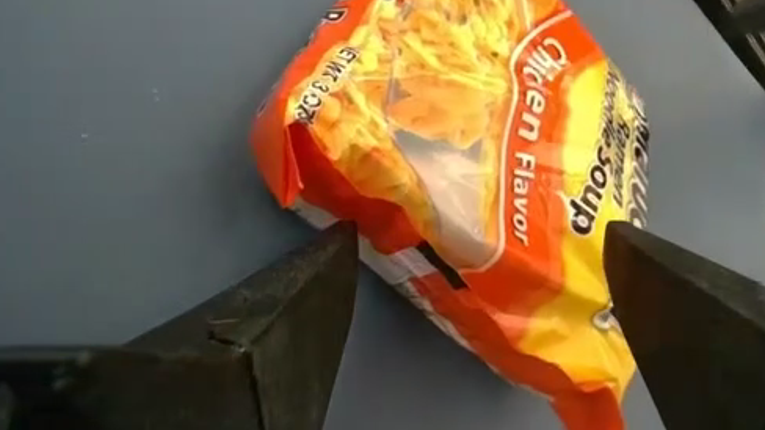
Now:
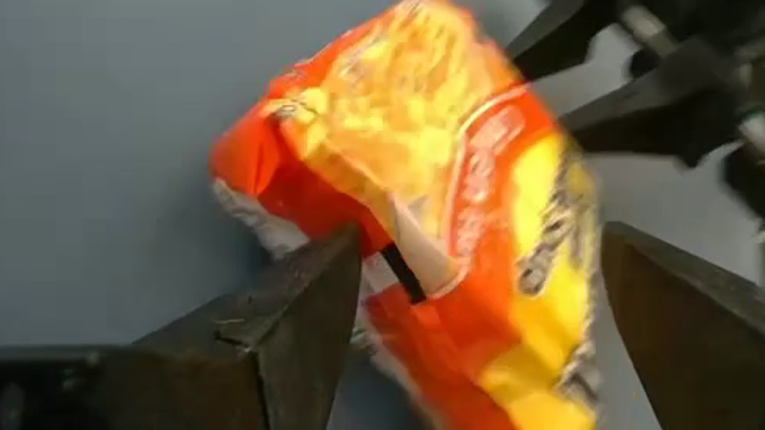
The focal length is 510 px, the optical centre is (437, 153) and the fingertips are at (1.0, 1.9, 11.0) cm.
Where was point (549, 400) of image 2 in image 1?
[593, 334]
